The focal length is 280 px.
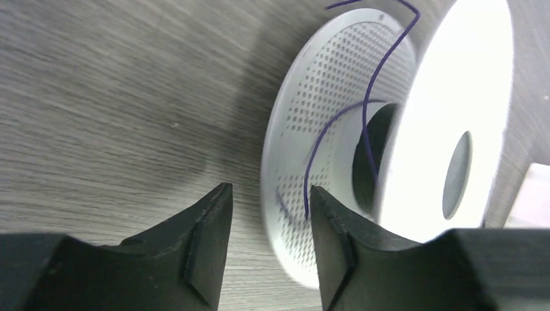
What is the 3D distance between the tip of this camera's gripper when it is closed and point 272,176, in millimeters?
15

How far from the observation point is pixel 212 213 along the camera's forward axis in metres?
0.101

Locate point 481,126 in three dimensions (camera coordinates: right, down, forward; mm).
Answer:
(140, -21, 187)

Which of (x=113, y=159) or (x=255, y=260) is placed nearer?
(x=113, y=159)

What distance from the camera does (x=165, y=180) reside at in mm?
149

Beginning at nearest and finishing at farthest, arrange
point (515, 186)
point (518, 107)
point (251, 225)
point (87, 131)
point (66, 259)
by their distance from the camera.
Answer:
point (66, 259) → point (87, 131) → point (251, 225) → point (518, 107) → point (515, 186)

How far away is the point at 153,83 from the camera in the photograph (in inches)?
5.30

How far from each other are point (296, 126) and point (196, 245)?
3.97 inches

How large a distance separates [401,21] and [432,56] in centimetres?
12.3

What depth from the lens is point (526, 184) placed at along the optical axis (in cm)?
51.3

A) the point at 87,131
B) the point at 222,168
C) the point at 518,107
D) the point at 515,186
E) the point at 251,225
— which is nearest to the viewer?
the point at 87,131

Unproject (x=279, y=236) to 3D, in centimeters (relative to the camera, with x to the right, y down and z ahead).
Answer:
(0.3, 5.0, 17.8)

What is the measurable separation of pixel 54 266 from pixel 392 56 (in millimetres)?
222

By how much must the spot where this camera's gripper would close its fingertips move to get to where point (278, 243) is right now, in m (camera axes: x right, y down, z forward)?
(0.005, 0.037, 0.029)

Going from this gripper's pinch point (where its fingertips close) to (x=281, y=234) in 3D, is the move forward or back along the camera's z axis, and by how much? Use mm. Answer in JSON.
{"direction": "forward", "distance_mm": 30}

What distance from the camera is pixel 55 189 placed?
0.402 feet

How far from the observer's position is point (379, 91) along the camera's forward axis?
0.204 m

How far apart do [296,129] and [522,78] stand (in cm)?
42.2

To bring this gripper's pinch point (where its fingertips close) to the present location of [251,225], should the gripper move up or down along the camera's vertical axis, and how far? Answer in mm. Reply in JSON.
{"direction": "down", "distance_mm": 28}

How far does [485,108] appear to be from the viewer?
0.601ft

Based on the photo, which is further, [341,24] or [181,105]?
[341,24]

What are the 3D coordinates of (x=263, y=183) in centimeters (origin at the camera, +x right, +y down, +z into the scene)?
(-0.7, 1.5, 16.2)

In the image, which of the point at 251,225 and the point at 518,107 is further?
the point at 518,107

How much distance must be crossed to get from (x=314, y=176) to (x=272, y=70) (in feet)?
0.240

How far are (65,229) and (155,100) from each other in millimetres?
73

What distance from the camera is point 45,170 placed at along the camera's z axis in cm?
11.9

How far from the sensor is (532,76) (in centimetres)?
41.5
